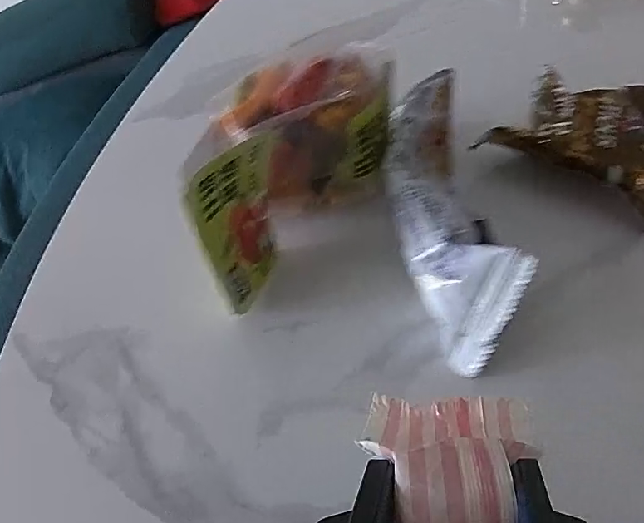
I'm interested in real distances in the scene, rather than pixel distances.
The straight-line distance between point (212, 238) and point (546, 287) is 131 millimetres.
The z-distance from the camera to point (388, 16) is 406 millimetres.
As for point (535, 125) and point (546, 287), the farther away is point (535, 125).
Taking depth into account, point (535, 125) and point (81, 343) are 238 millimetres apart.
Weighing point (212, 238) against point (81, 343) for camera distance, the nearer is point (212, 238).
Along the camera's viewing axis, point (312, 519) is 145 millimetres out.
